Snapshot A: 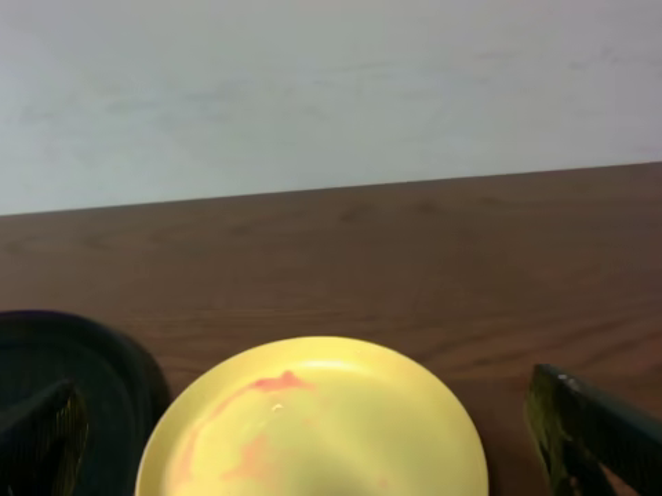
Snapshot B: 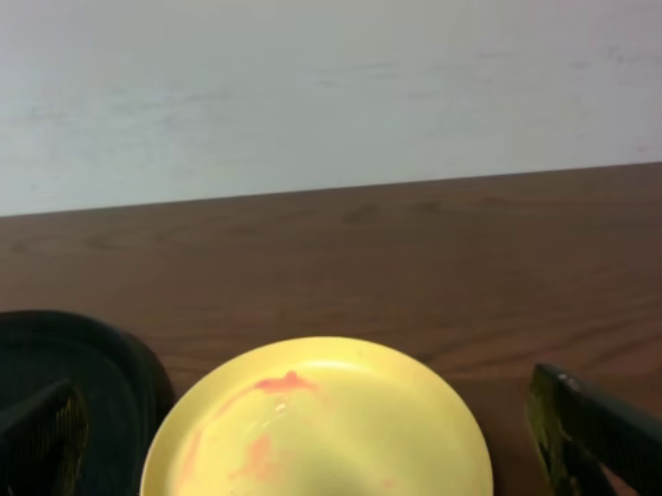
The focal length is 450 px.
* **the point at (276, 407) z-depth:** 0.297 m
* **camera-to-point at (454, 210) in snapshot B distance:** 0.555 m
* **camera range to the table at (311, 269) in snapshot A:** 0.459 m
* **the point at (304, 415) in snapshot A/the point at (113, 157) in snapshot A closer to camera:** the point at (304, 415) in snapshot A
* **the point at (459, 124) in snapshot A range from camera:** 0.595 m
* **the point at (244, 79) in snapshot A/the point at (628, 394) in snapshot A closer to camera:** the point at (628, 394) in snapshot A
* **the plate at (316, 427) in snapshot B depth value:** 0.283 m
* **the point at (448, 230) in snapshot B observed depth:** 0.511 m
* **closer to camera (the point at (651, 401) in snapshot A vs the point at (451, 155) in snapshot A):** the point at (651, 401) in snapshot A
